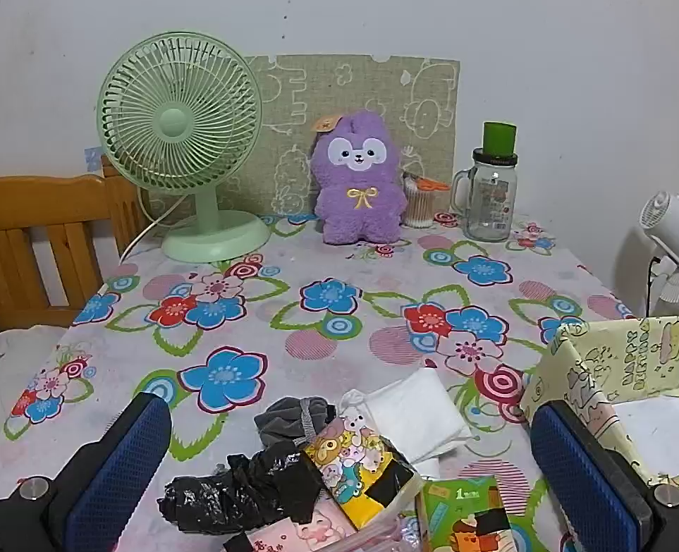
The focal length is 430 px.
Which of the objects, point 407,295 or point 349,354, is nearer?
point 349,354

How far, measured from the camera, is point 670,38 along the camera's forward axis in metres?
0.62

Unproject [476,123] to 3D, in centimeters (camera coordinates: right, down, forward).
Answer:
(24.6, -27.4, 71.9)

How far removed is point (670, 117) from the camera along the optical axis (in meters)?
0.71

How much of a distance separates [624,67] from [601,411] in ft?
2.59

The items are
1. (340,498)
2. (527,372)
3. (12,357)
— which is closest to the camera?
(340,498)

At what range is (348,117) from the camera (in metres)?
0.69

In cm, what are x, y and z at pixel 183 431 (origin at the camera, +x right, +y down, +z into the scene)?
(-12.9, 12.8, 32.8)

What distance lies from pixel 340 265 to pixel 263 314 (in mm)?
150

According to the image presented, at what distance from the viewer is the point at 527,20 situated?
62.7 centimetres

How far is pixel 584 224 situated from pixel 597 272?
13.6 centimetres

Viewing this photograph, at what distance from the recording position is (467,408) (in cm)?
35.3

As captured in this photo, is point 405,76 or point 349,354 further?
point 405,76

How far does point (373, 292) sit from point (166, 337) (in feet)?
0.82

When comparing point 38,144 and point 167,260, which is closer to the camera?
point 167,260

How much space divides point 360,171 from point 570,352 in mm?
447

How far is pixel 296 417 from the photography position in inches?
12.26

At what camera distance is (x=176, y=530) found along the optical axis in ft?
0.81

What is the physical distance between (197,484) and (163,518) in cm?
4.8

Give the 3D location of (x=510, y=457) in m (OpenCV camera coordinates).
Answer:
(0.133, 0.142, 0.299)

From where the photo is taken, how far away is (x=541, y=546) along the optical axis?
227 mm

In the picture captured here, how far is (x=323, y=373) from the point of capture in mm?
398

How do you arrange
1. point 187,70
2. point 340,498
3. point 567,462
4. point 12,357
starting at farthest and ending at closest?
point 12,357
point 187,70
point 340,498
point 567,462
